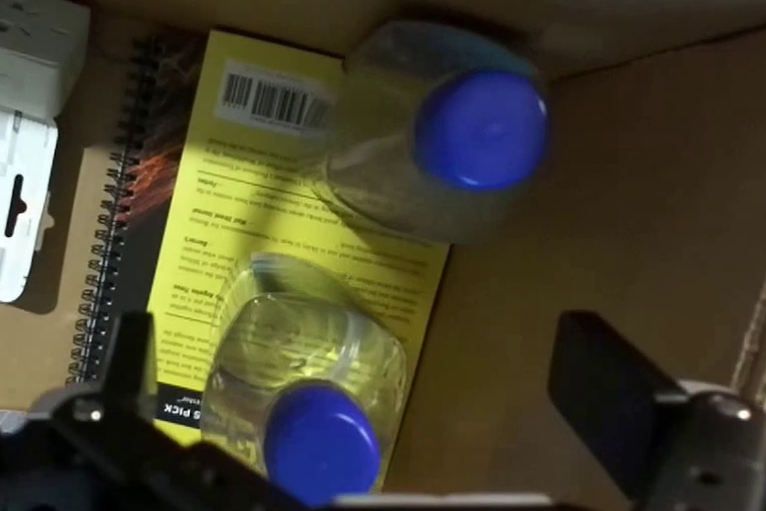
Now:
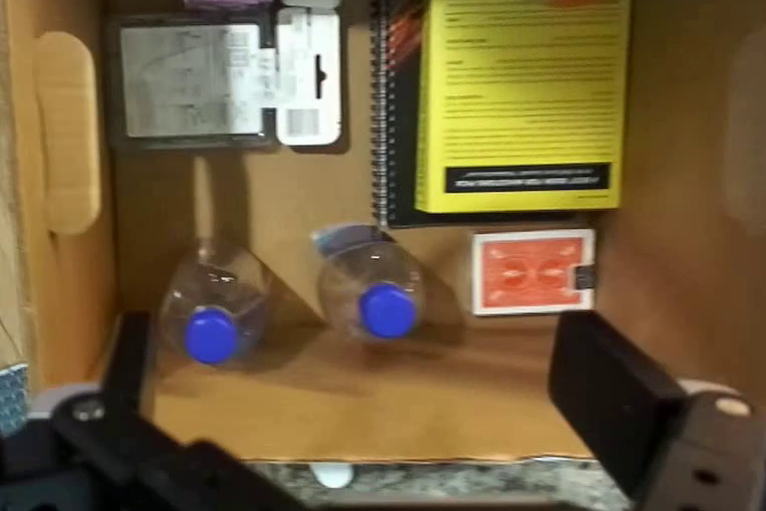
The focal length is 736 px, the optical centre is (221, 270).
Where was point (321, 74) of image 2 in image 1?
[19, 204]
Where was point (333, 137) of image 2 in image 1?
[14, 295]
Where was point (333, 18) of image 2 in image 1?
[51, 131]
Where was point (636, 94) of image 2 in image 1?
[428, 357]
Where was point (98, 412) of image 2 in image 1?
on the gripper
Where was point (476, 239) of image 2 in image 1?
hidden
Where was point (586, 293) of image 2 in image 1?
out of view
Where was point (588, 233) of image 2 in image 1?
hidden
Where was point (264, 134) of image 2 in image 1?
out of view
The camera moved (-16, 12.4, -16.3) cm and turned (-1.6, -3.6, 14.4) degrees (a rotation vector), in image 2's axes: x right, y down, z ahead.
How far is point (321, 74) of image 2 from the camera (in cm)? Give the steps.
Match in image 1: (19, 204)
Lens distortion: small
With the camera's turn undone = (19, 204) rotated by (1.6, 3.6, -14.4) degrees = (55, 231)
Disparity in x = 55 − 321 = -266 px
Pixels from centre = 55 − 221 = -166 px
Depth = (focal length × move right − pixels from centre × move ahead) / disparity = (736 × (-16) − (-166) × (-16.3)) / (-266) = (-11776 − 2705.8) / (-266) = -14481.8 / (-266) = 54.4 cm
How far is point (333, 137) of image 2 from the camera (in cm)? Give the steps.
Match in image 1: (14, 295)
Lens distortion: small
With the camera's turn undone = (14, 295) rotated by (1.6, 3.6, -14.4) degrees = (73, 319)
Disparity in x = 73 − 333 = -260 px
Pixels from centre = 73 − 221 = -148 px
Depth = (focal length × move right − pixels from centre × move ahead) / disparity = (736 × (-16) − (-148) × (-16.3)) / (-260) = (-11776 − 2412.4) / (-260) = -14188.4 / (-260) = 54.6 cm
